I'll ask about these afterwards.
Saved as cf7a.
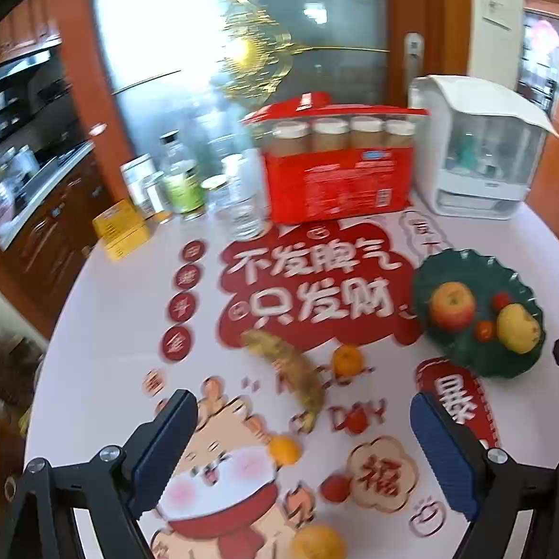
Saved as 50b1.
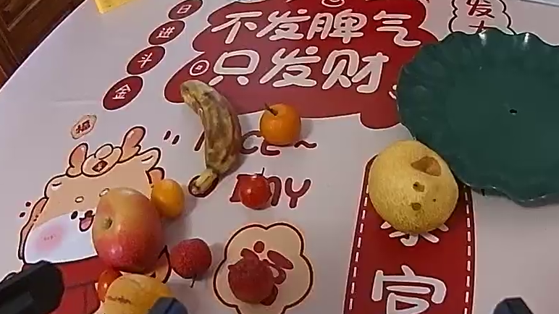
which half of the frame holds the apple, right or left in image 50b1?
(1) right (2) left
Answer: 2
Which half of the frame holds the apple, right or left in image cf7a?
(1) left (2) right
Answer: 2
